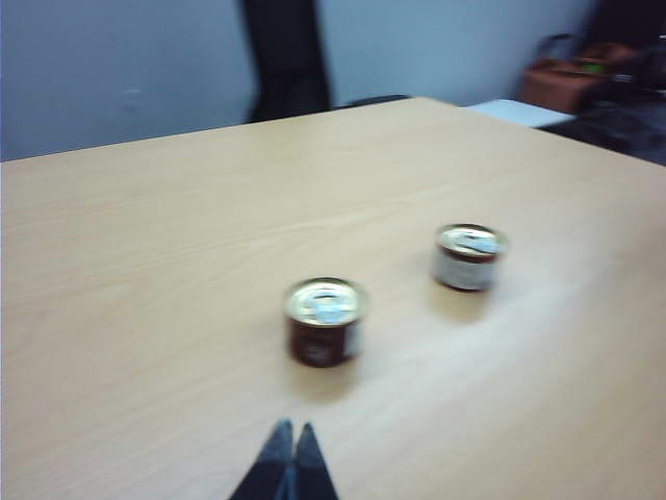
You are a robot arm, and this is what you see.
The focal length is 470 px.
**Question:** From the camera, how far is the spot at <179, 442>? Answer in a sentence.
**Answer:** The spot at <179, 442> has a depth from the camera of 26.7 centimeters.

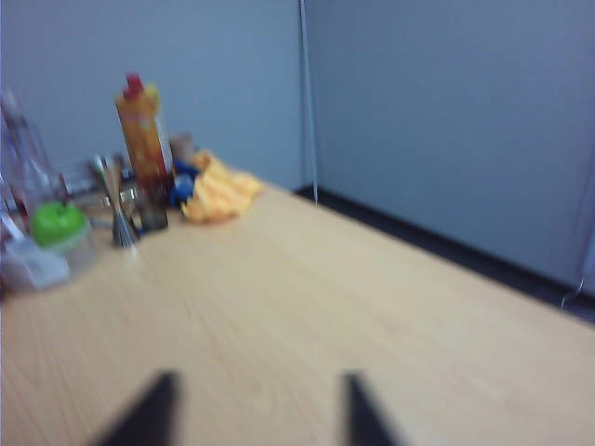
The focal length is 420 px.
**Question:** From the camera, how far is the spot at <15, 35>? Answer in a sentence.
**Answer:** The spot at <15, 35> has a depth from the camera of 154.2 centimeters.

